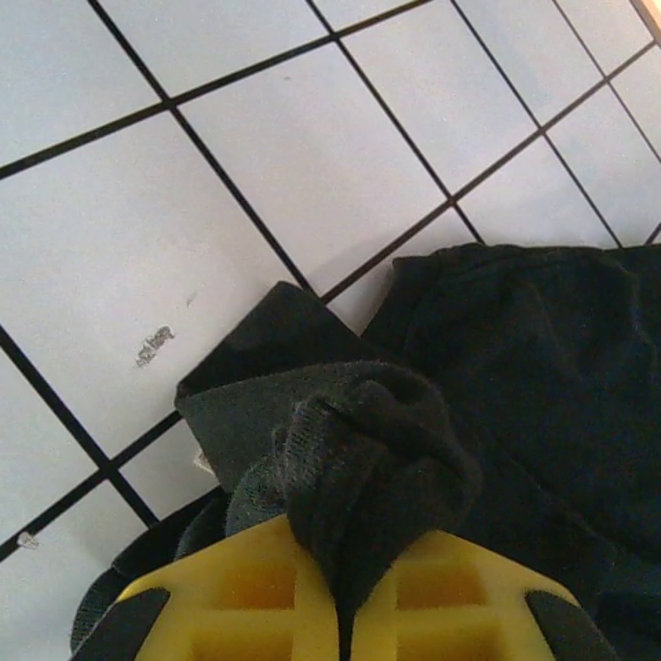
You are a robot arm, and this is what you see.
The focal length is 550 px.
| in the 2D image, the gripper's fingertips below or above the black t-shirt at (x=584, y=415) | below |
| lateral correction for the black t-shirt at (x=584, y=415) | right |
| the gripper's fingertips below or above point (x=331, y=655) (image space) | above |
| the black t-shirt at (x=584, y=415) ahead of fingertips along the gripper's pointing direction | 0.150 meters |
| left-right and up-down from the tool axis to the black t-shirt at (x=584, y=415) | 0.120 meters to the right / 0.080 meters down |
